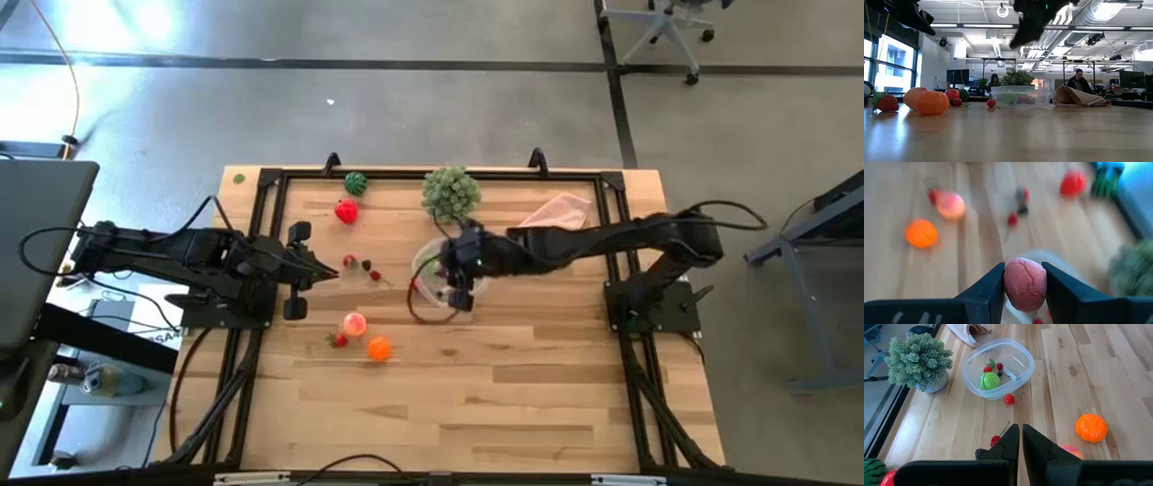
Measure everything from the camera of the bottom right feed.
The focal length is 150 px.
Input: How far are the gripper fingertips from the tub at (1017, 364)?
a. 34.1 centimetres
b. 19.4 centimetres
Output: a. 34.1 centimetres
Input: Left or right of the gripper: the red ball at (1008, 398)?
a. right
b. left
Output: b. left
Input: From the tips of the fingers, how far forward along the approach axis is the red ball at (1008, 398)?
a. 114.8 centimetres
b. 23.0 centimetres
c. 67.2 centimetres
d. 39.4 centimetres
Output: b. 23.0 centimetres
